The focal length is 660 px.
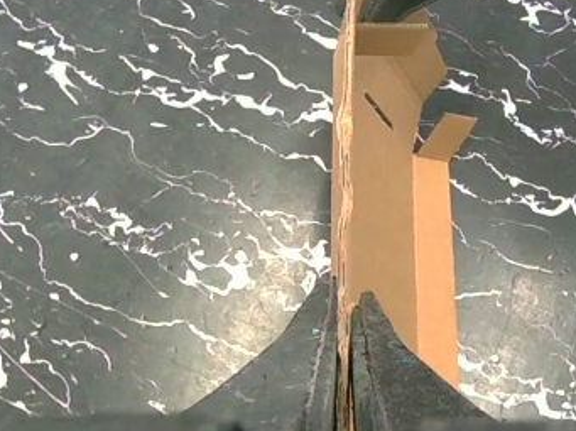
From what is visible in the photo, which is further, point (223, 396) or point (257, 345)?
point (257, 345)

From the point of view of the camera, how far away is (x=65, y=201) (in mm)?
440

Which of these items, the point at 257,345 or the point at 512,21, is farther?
the point at 512,21

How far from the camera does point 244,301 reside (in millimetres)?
420

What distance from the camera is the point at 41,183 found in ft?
1.46

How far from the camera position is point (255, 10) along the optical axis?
0.48 m

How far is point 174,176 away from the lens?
1.461 ft

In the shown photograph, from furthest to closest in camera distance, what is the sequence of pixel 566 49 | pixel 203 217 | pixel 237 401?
pixel 566 49 > pixel 203 217 > pixel 237 401

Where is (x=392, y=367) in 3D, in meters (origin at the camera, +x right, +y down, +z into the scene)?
(0.015, 0.022, 0.096)

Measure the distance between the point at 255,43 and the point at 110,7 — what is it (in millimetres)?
106

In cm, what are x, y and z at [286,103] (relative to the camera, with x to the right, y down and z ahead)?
(0.0, -7.7, 46.3)

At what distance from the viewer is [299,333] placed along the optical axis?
114mm

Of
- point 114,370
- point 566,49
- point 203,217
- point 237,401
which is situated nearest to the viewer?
point 237,401

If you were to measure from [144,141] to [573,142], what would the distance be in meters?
0.30

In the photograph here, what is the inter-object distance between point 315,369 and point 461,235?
14.04 inches

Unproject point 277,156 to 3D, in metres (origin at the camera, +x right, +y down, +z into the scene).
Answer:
(-0.006, -0.040, 0.451)

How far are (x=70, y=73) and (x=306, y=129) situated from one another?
0.543 feet

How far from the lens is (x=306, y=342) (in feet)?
0.36

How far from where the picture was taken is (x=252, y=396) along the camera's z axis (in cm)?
8.7

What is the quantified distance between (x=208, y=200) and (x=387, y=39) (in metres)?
0.16

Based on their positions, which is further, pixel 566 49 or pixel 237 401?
pixel 566 49

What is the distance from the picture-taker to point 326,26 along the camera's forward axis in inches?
19.00

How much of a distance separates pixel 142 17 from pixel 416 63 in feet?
0.66
